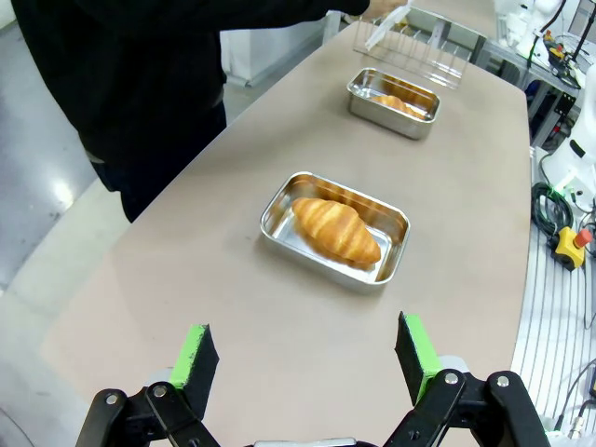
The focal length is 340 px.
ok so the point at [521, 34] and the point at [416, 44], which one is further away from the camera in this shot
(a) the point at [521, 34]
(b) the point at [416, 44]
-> a
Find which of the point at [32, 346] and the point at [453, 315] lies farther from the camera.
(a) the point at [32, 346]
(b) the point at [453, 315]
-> a
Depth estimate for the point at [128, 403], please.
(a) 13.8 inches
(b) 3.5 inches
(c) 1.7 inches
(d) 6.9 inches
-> b
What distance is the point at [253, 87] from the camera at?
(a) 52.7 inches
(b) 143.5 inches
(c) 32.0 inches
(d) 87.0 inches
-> d
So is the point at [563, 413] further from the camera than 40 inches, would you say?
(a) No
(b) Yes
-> a
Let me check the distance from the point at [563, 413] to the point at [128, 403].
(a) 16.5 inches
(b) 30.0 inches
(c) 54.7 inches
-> b
